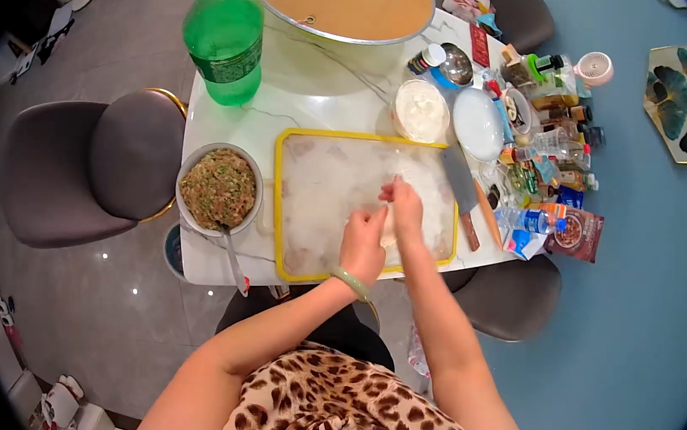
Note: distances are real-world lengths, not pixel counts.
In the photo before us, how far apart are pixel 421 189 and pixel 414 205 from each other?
0.567 feet

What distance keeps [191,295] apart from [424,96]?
4.213 feet

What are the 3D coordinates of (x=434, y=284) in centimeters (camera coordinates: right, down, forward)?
(12.7, 9.8, 33.9)

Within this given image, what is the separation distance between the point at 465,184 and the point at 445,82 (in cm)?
26.6

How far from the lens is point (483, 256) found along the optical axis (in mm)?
670

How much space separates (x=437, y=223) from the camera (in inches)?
23.36

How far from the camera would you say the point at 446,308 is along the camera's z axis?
0.313 metres

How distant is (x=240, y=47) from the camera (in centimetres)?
23.7

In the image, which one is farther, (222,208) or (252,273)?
(252,273)

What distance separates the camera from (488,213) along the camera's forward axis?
25.61 inches

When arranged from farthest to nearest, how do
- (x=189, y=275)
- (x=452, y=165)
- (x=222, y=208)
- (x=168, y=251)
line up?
(x=168, y=251)
(x=452, y=165)
(x=189, y=275)
(x=222, y=208)

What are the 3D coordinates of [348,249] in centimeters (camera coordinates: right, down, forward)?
(0.7, 5.3, 39.8)

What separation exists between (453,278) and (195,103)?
1.105 metres

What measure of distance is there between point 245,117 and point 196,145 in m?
0.112

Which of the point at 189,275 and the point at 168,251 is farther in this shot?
the point at 168,251

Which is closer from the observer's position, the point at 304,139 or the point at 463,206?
the point at 304,139

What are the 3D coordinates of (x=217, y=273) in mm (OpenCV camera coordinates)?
(-252, 118, 464)

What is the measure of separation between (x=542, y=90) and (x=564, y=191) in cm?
37.7

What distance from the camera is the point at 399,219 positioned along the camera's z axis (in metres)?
0.407

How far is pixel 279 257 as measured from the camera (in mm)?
487

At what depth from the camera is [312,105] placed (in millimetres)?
488

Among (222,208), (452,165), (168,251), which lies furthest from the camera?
(168,251)

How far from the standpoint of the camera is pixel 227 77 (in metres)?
0.290
